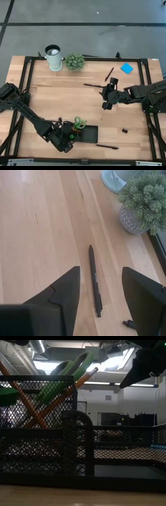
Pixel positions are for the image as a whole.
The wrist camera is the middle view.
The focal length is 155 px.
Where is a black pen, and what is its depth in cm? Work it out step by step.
Pixel: (94, 280)
Edge pixels: (90, 245), (100, 316)
Size in the image = √((100 − 90)² + (316 − 245)²) = 72 px
True size ≈ 14.4 cm
Distance = focal length × true size / size in the image = 155 × 14.4 / 72 = 31.0 cm
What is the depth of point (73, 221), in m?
0.348
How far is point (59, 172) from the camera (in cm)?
39.9
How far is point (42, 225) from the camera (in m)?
0.309
